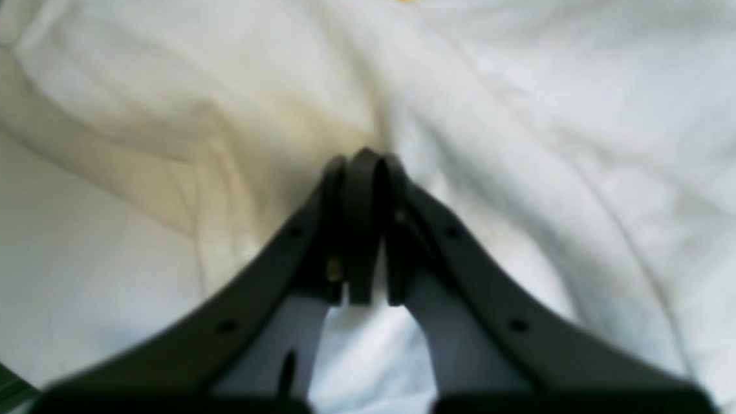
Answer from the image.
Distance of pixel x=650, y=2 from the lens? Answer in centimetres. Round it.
approx. 12 cm
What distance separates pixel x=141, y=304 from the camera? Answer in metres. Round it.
approx. 0.17 m
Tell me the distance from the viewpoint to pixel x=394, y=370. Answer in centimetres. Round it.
approx. 15 cm
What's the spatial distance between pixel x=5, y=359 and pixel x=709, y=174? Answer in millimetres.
approx. 328 mm
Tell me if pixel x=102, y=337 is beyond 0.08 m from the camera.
yep
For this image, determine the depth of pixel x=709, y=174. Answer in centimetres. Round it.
approx. 13 cm
